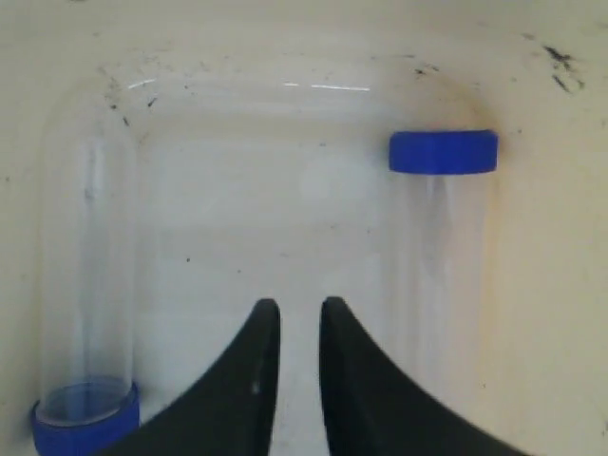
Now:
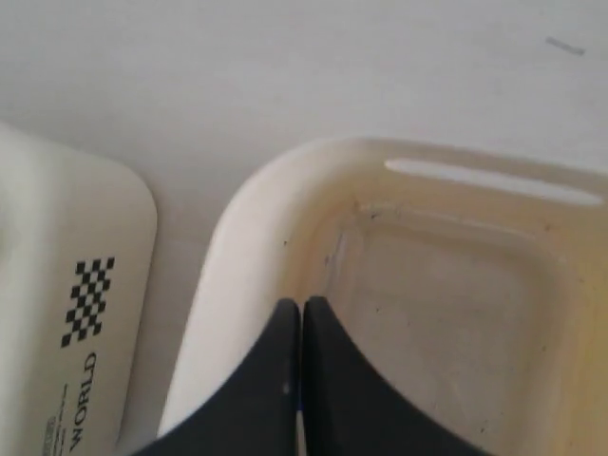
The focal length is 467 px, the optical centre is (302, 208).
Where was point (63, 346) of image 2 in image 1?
out of view
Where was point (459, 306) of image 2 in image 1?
[310, 225]
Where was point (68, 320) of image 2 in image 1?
out of view
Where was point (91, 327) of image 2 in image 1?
out of view
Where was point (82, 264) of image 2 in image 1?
out of view
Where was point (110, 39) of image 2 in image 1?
out of view
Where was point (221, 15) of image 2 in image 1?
out of view
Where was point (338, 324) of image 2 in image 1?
on the gripper
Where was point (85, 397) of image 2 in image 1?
out of view
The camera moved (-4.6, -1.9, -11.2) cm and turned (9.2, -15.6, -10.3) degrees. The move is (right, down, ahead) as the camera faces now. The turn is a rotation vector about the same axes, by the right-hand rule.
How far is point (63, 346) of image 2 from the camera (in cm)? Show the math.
Match in image 1: out of view, so can't triangulate
Depth by eye ~ 23.3 cm
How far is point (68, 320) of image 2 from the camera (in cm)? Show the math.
Match in image 1: out of view, so can't triangulate
Depth by eye ~ 23.5 cm
